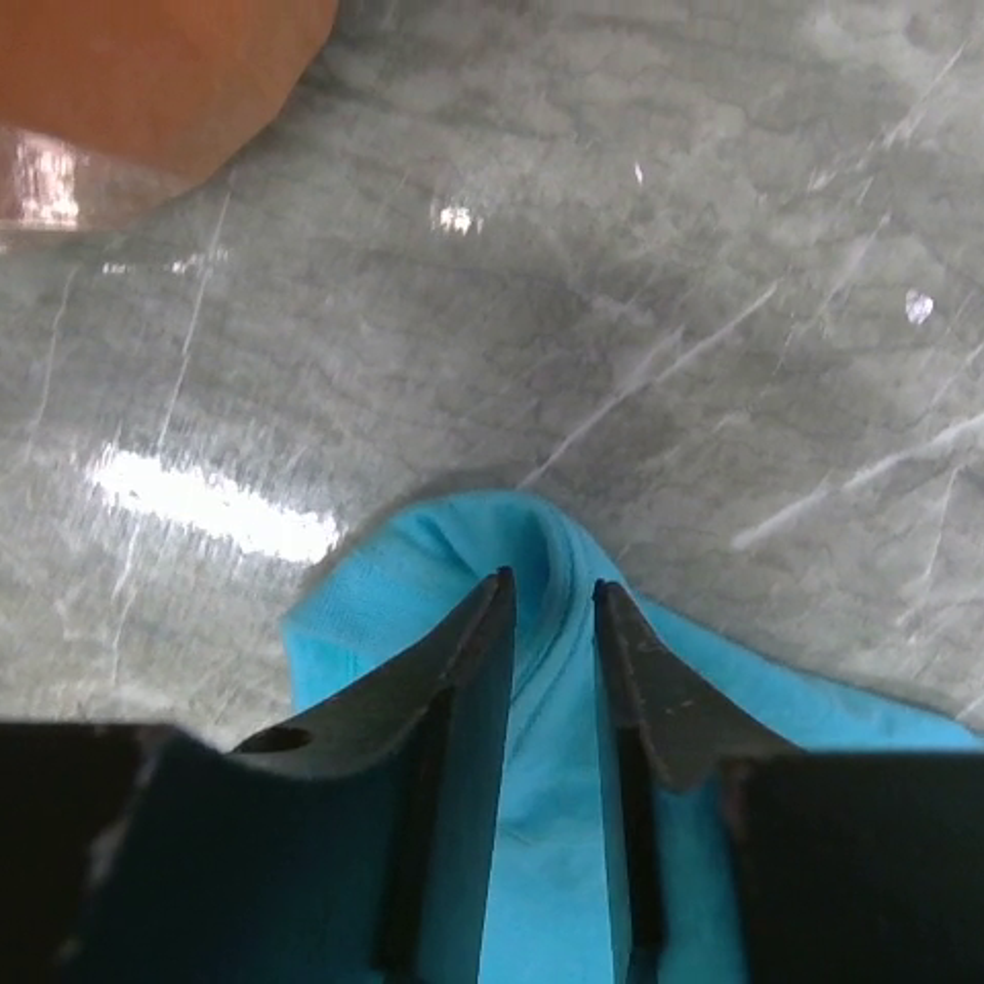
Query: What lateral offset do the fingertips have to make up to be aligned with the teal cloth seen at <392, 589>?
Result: left 3.2 centimetres
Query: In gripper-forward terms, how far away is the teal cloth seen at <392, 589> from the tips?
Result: 0.6 centimetres
